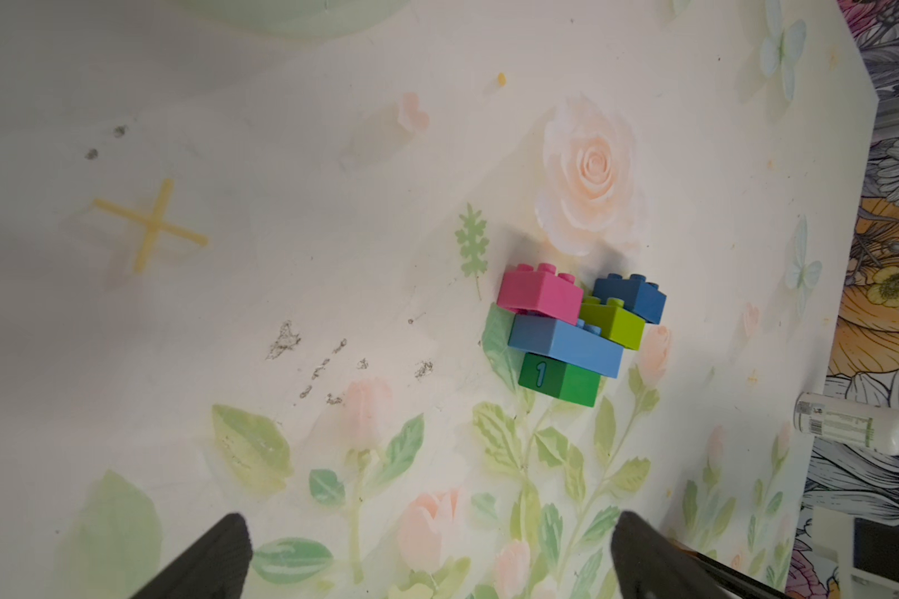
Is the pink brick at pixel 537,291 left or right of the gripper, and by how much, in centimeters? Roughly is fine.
right by 5
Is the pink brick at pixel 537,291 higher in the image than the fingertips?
yes
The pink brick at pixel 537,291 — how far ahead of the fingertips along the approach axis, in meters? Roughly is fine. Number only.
0.12
